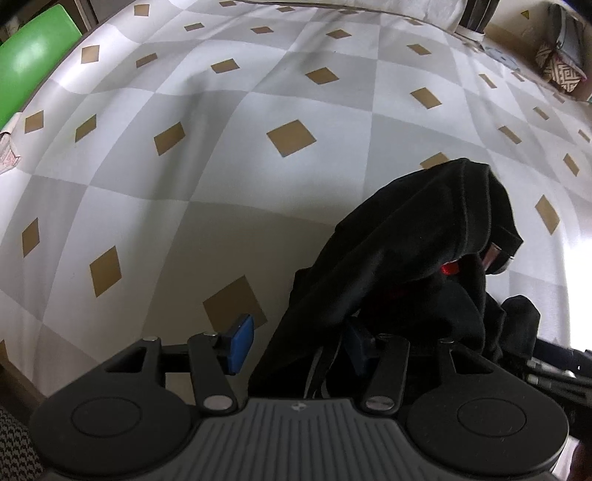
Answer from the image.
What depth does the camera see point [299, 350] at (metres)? 0.133
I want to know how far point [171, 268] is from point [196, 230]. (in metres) 0.042
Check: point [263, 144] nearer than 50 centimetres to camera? yes
